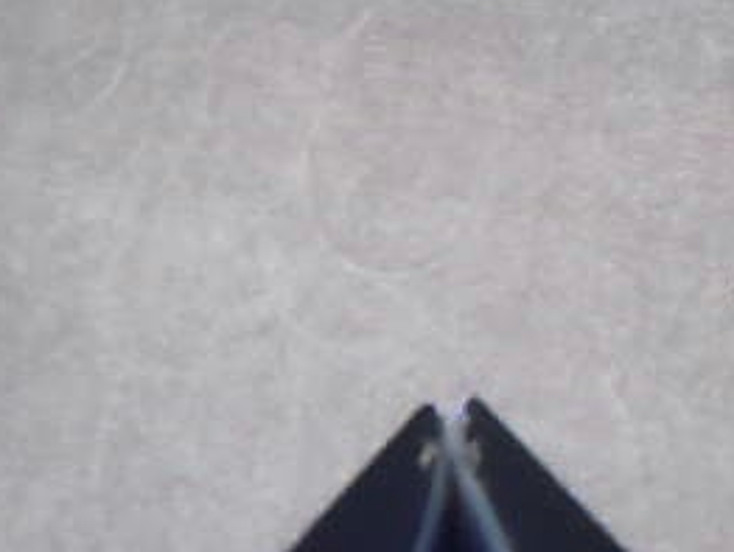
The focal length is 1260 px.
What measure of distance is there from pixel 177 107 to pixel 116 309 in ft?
0.201

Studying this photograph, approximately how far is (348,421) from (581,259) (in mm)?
78

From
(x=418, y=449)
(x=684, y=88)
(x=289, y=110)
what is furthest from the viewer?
(x=289, y=110)

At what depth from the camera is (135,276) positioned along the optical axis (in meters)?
0.373

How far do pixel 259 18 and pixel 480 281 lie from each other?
10.0 cm

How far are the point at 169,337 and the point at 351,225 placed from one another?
0.063 metres

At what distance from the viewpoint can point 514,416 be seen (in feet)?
1.106

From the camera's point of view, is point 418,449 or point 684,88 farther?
point 684,88

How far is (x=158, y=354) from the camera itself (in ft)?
1.213

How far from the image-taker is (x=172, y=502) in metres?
0.367

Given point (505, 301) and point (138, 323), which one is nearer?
point (505, 301)

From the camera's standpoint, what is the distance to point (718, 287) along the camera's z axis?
0.321 meters

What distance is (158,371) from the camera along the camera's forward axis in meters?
0.370

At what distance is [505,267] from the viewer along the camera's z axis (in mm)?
339

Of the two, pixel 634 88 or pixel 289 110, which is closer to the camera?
pixel 634 88

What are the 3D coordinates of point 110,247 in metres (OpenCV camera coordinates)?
(-0.075, -0.008, 0.375)

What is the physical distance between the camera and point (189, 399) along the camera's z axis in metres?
0.366

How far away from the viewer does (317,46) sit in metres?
0.357

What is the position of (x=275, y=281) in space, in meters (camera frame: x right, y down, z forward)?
(-0.026, 0.001, 0.359)

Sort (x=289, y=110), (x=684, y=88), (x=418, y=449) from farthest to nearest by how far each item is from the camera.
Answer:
1. (x=289, y=110)
2. (x=684, y=88)
3. (x=418, y=449)

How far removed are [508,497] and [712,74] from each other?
0.786 ft

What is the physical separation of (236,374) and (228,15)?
103 mm

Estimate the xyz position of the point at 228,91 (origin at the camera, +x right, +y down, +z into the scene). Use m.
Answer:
(-0.040, -0.054, 0.365)
